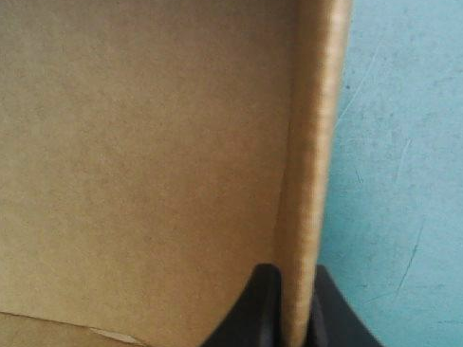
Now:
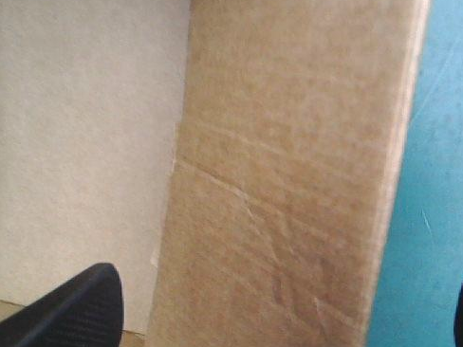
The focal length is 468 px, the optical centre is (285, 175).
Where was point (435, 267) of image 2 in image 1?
[368, 214]
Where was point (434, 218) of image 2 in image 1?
[366, 176]
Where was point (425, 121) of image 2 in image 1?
[357, 105]
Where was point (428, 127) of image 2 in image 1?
[359, 109]
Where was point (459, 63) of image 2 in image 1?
[379, 65]
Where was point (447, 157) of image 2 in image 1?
[374, 131]
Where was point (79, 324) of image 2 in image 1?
on the gripper
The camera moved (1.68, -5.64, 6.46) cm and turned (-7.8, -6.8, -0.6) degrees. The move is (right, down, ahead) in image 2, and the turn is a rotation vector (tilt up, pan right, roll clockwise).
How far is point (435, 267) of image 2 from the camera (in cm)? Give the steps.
Same point in image 1: (368, 214)
Lens distortion: small
Without the rotation = (368, 214) rotated by (7.8, 6.8, 0.6) degrees = (427, 151)
Shift in y = 151 - 267 = -116 px
Pixels from centre = 151 - 175 = -24 px
Depth = (focal length * move down - pixels from centre * move ahead) / shift = (468 * (-5.64) - (-24) * 6.46) / (-116) = (-2639.52 - (-155.04)) / (-116) = -2484.48 / (-116) = 21.4 cm
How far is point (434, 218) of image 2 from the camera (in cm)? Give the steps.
Same point in image 1: (366, 176)
Lens distortion: small
Without the rotation = (366, 176) rotated by (7.8, 6.8, 0.6) degrees = (426, 112)
Shift in y = 112 - 218 = -106 px
Pixels from centre = 112 - 175 = -63 px
Depth = (focal length * move down - pixels from centre * move ahead) / shift = (468 * (-5.64) - (-63) * 6.46) / (-106) = (-2639.52 - (-406.98)) / (-106) = -2232.54 / (-106) = 21.1 cm
